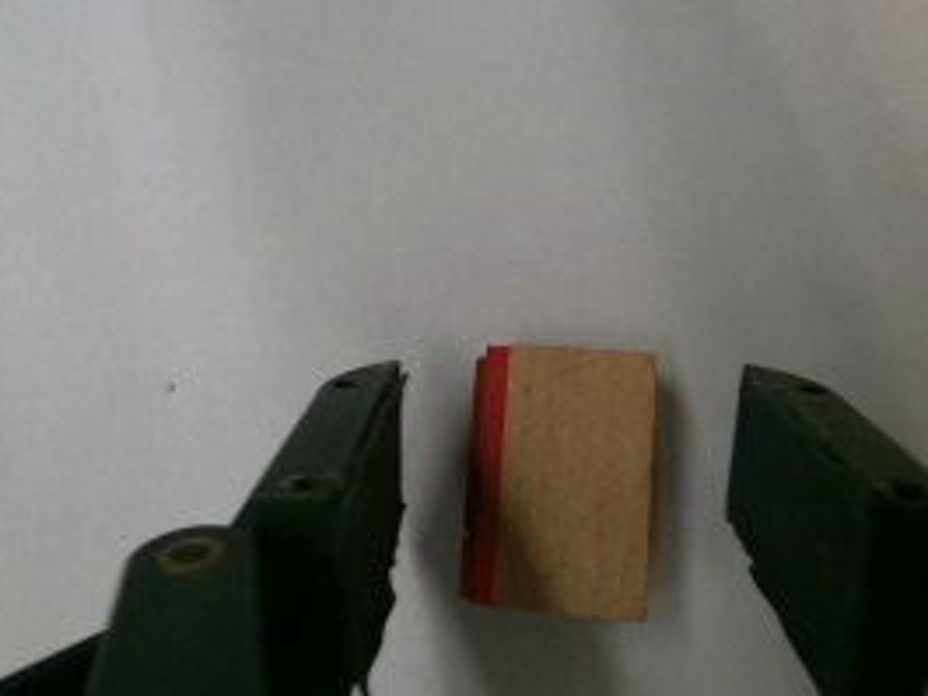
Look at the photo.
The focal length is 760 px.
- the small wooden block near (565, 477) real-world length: 4 cm
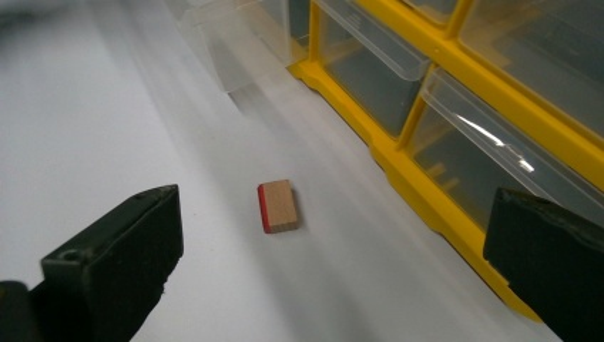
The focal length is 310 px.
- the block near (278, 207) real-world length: 4 cm
